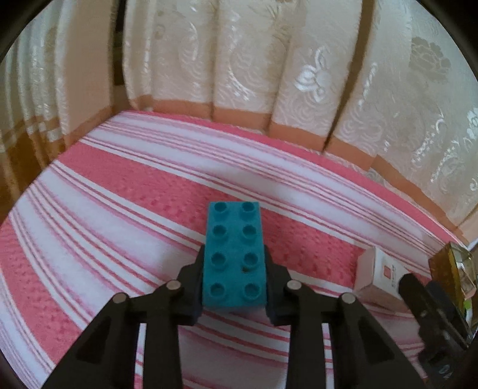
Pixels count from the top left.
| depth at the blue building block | 9.0cm. |
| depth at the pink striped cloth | 14.0cm. |
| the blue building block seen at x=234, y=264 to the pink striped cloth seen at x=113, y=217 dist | 12.2cm. |
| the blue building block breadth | 3.1cm. |
